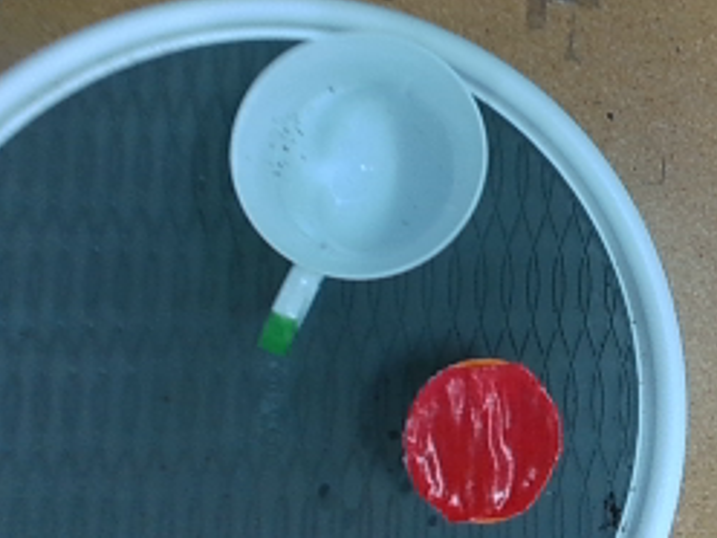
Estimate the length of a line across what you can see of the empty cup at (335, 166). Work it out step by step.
Physical size ≈ 7.3 cm
Opposite edges: (245, 213), (472, 97)
Apparent size = √((472 − 245)² + (213 − 97)²) = 255 px
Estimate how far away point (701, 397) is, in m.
0.516
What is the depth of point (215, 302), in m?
0.323
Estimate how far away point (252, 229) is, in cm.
32.8
